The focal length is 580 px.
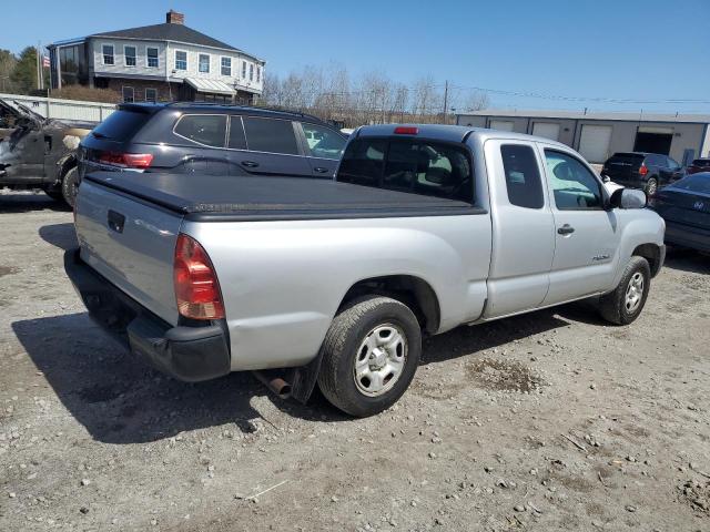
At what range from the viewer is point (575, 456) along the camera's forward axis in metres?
3.48

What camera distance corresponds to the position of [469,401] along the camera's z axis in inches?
161

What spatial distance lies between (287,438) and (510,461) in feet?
4.30

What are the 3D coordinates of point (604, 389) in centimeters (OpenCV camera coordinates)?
(192, 95, 446)

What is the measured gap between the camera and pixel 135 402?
12.2ft

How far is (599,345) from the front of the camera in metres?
5.44

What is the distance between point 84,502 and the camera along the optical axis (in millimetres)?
2775

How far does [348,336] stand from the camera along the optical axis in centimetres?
335

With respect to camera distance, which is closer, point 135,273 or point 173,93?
point 135,273

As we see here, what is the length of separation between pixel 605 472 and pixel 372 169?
9.75ft

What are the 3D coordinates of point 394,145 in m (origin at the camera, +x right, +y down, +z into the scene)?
(0.33, -1.02, 4.89)

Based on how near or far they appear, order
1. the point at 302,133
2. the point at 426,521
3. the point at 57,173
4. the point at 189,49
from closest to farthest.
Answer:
the point at 426,521 → the point at 302,133 → the point at 57,173 → the point at 189,49

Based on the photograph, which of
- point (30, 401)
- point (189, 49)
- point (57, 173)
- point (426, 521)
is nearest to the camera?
point (426, 521)

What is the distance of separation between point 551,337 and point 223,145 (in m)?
4.30

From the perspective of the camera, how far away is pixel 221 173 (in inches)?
269

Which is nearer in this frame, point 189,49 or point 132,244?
point 132,244

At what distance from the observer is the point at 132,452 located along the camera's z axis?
321 cm

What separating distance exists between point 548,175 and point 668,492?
2561 mm

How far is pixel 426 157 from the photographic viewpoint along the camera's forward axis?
4633 millimetres

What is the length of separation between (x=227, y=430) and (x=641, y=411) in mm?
2877

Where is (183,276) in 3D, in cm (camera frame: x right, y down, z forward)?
(-83, 5, 281)

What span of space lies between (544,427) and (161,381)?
2.60m
